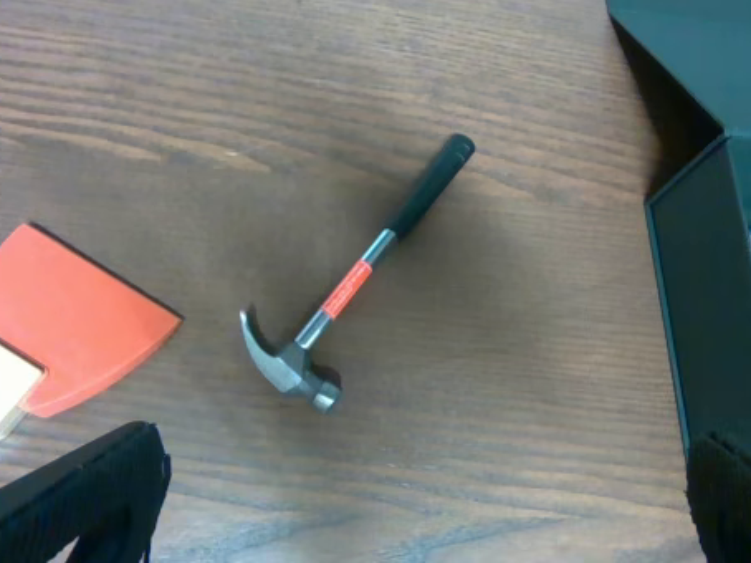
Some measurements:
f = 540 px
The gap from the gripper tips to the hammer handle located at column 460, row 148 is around 262 mm.
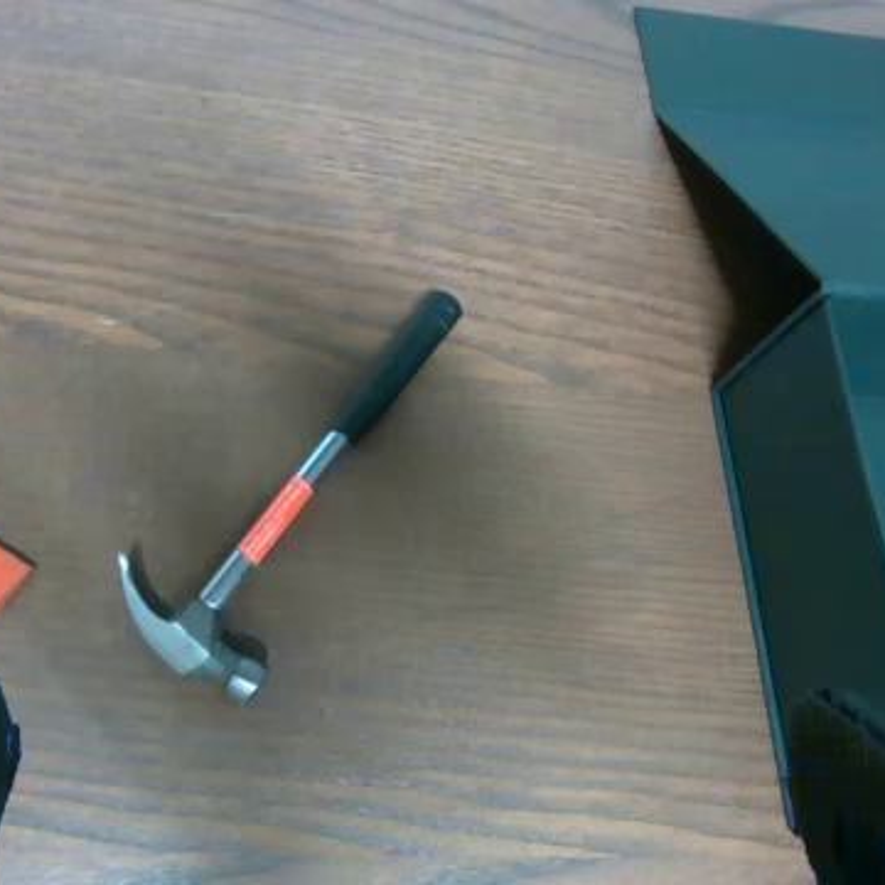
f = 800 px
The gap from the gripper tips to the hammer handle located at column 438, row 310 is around 258 mm.
